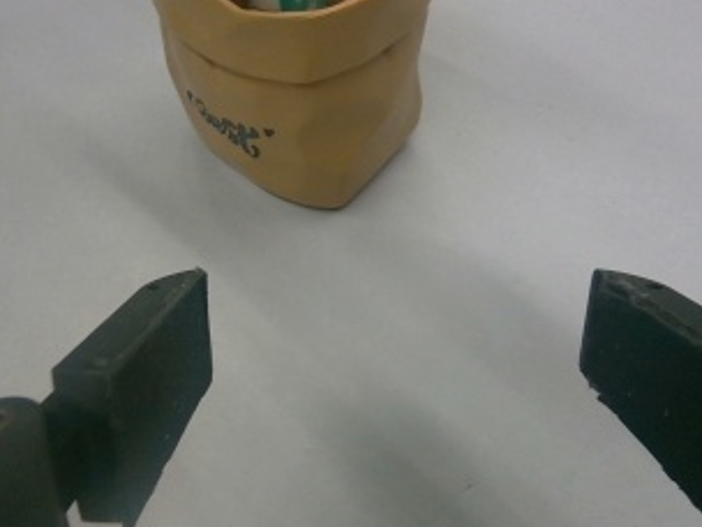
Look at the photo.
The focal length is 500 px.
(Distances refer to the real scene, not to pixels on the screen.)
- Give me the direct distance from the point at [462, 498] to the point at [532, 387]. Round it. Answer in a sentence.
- The point at [462, 498] and the point at [532, 387] are 4 cm apart.
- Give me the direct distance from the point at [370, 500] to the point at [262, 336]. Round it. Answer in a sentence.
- The point at [370, 500] and the point at [262, 336] are 6 cm apart.
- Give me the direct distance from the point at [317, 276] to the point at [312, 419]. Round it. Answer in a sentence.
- The point at [317, 276] and the point at [312, 419] are 5 cm apart.
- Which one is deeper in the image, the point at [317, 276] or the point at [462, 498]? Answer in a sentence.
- Between the point at [462, 498] and the point at [317, 276], the greater distance from the camera belongs to the point at [317, 276].
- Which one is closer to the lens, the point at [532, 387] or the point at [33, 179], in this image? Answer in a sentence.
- Checking the point at [532, 387] against the point at [33, 179], the one with less depth is the point at [532, 387].
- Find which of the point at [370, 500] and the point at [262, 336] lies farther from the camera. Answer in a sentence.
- Between the point at [370, 500] and the point at [262, 336], the one lying at greater depth is the point at [262, 336].
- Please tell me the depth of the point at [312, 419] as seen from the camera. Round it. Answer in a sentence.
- Seen from the camera, the point at [312, 419] lies at a depth of 14 cm.
